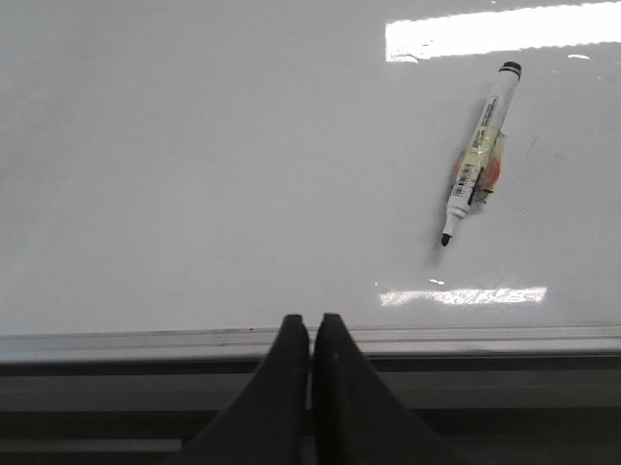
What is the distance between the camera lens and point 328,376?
8.9 centimetres

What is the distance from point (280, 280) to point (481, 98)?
0.655 feet

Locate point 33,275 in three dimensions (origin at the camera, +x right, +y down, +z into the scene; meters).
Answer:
(-0.197, 0.030, 0.348)

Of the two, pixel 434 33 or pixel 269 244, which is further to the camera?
pixel 434 33

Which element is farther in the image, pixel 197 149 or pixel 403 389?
pixel 197 149

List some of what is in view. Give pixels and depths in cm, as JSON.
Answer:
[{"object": "marker", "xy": [476, 154], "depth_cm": 32.5}]

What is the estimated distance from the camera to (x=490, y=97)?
13.15 inches

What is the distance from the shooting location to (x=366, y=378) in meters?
0.086

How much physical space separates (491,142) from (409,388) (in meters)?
0.176

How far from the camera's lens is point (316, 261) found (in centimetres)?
33.7

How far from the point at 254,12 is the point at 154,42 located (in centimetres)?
8.4

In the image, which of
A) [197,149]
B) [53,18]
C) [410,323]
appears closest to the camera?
[410,323]

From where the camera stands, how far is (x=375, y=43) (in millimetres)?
371

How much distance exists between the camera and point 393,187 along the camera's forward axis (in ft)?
1.133

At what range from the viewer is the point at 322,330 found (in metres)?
0.104

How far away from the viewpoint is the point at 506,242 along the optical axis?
0.333m

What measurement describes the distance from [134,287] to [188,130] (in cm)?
12.3

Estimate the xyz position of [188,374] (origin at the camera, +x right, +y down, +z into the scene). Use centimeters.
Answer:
(-8.3, 9.7, 33.4)
